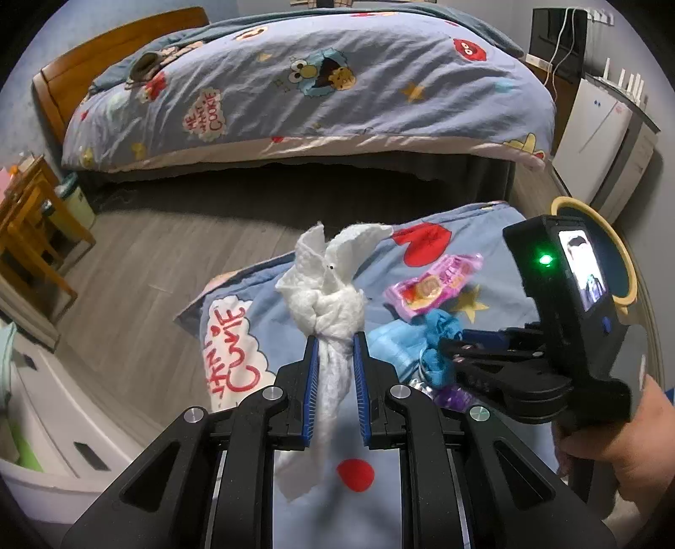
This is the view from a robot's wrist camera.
Tell which is farther away: the knotted white paper towel located at [327, 295] or the spot at pixel [487, 142].
The spot at pixel [487, 142]
Quick one: depth of the spot at pixel [147, 331], in metres?
0.535 metres
Next, the distance between the spot at pixel [309, 179] and the knotted white paper towel located at [327, 295]. Answer in metres.
0.762 metres
Can you tell how far the spot at pixel [455, 146] is from the camera, in metres?
0.391 metres
